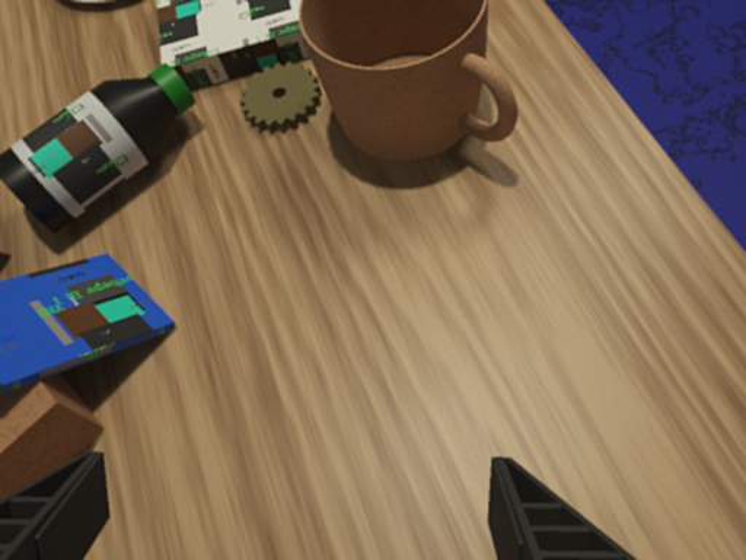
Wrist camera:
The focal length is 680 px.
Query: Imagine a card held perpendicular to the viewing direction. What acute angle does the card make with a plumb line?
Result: approximately 61°
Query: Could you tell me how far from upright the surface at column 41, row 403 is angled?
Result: approximately 89°
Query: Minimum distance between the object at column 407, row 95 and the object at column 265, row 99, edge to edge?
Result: approximately 1.3 cm
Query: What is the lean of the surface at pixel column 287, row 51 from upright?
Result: approximately 0°
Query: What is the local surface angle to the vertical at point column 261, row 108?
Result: approximately 89°
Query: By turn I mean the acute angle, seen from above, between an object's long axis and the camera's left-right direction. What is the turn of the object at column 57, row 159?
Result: approximately 42°
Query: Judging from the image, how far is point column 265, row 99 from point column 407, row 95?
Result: approximately 12.4 cm
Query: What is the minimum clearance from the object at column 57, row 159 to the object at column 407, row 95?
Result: approximately 8.4 cm
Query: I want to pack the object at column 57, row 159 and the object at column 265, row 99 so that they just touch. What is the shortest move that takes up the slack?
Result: approximately 2.7 cm
